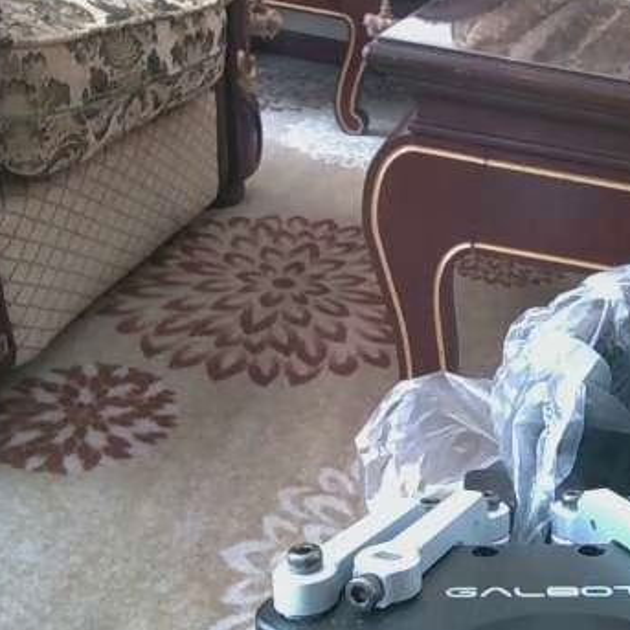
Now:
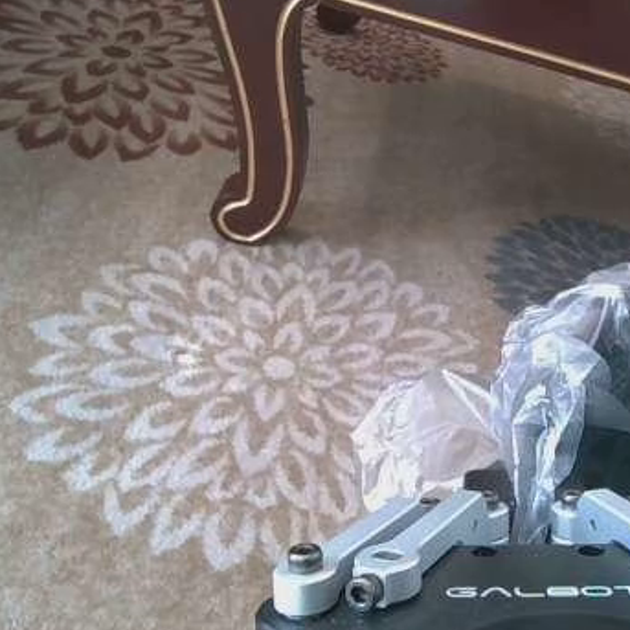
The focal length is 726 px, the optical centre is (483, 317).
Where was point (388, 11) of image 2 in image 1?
[530, 255]
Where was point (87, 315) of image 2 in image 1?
[268, 540]
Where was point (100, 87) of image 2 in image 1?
[271, 317]
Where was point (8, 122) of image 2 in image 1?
[199, 357]
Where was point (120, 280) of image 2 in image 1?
[295, 503]
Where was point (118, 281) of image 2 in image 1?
[294, 505]
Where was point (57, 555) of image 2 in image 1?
out of view
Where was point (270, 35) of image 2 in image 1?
[429, 282]
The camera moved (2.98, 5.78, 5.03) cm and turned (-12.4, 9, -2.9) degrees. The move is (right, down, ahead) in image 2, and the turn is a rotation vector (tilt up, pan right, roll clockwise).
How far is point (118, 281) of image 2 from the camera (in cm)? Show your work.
Same point in image 1: (294, 505)
Lens distortion: small
With the camera's turn undone = (294, 505) rotated by (12.4, -9, 2.9) degrees = (168, 337)
Disparity in y = 337 - 281 = 56 px
Pixels from centre = 337 - 317 = 20 px
Depth = (focal length × move down - pixels from centre × move ahead) / disparity = (726 × 5.78 - 20 × 5.03) / 56 = (4196.28 - 100.6) / 56 = 4095.68 / 56 = 73.1 cm
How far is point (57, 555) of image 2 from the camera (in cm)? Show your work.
Same point in image 1: out of view, so can't triangulate
Depth ≈ 52.3 cm
